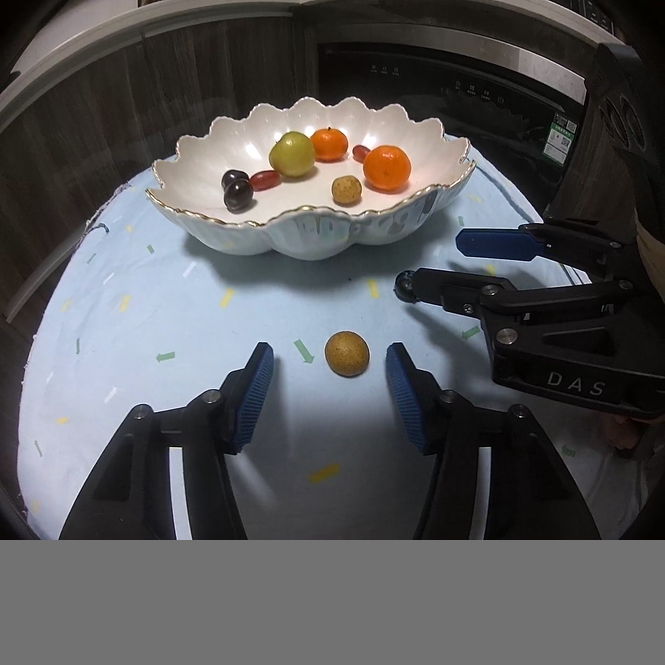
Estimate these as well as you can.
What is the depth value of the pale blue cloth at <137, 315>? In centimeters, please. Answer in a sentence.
Seen from the camera, the pale blue cloth at <137, 315> lies at a depth of 15.3 centimeters.

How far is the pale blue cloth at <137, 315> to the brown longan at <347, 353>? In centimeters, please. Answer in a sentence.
The Euclidean distance from the pale blue cloth at <137, 315> to the brown longan at <347, 353> measures 15.6 centimeters.

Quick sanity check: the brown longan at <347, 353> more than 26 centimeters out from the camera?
No

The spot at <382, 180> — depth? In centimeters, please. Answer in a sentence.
The scene depth at the spot at <382, 180> is 21.5 centimeters.

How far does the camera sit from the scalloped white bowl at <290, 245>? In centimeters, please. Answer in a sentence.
Measured from the camera, the scalloped white bowl at <290, 245> is 12.9 centimeters away.

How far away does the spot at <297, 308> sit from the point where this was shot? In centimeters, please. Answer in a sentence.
Looking through the camera, the spot at <297, 308> is about 15.7 centimeters away.

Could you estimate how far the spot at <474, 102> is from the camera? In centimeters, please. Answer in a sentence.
The distance between the lens and the spot at <474, 102> is 30.9 centimeters.

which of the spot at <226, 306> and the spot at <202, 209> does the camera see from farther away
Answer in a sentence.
For the spot at <226, 306> versus the spot at <202, 209>, the deeper object is the spot at <202, 209>.

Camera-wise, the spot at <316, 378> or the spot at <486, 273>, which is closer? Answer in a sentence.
In this photo, of the spot at <316, 378> and the spot at <486, 273>, the one closer to the camera is the spot at <316, 378>.

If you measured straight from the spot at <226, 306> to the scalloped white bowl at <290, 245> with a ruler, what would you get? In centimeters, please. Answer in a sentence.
distance from the spot at <226, 306> to the scalloped white bowl at <290, 245> is roughly 6.5 centimeters

